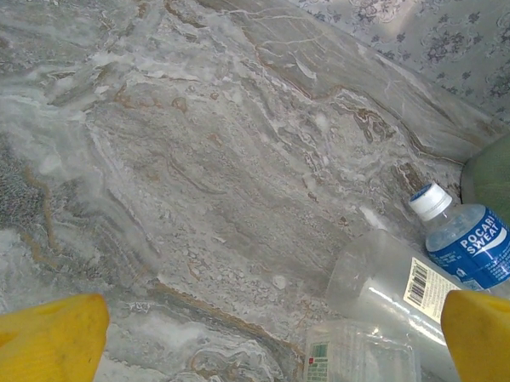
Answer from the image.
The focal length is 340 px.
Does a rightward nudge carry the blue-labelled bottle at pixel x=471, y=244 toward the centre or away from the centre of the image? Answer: away from the centre
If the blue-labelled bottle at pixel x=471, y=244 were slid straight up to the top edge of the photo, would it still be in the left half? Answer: no
